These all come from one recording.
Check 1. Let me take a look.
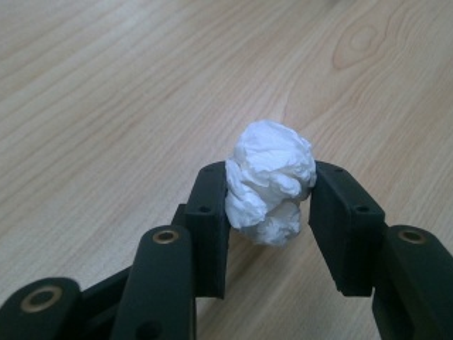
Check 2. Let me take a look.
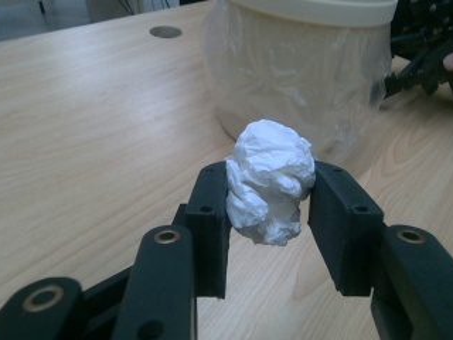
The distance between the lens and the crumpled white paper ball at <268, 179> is 0.093 m.
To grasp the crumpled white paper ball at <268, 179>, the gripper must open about 0.027 m.
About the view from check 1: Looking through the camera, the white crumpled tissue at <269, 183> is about 0.090 m away.
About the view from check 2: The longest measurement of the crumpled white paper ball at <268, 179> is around 0.040 m.
